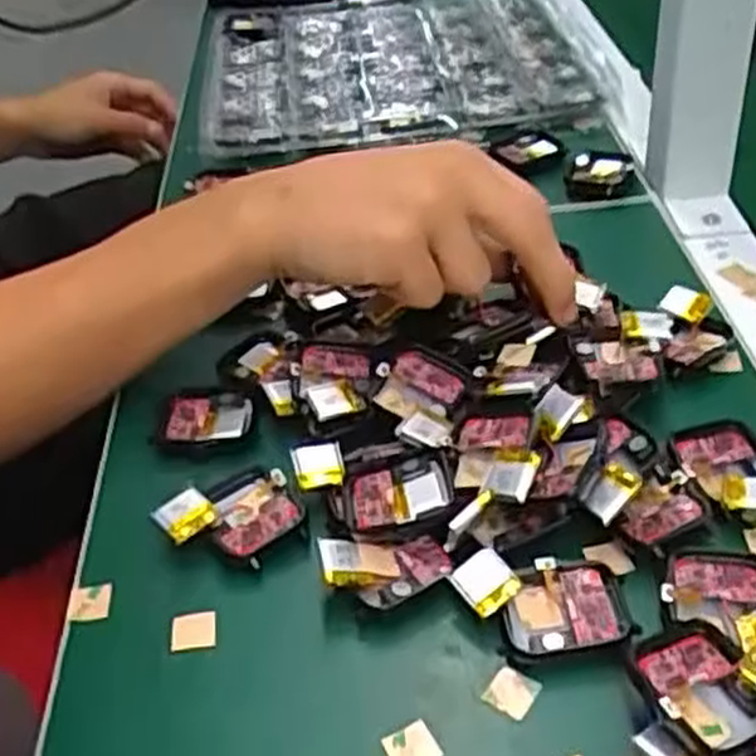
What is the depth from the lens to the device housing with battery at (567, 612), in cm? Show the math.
Edges: (500, 626), (635, 626)
Real size across the view ≈ 4.7 cm
Size in pixels = 635 - 500 = 135 px
Focal length ≈ 980 px
Distance = focal length * real size / size in pixels = 980 * 4.7 / 135 = 34.1 cm
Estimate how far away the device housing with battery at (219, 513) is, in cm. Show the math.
Edges: (150, 515), (305, 515)
Real size across the view ≈ 6.1 cm
Size in pixels = 305 - 150 = 155 px
Distance = focal length * real size / size in pixels = 980 * 6.1 / 155 = 38.6 cm
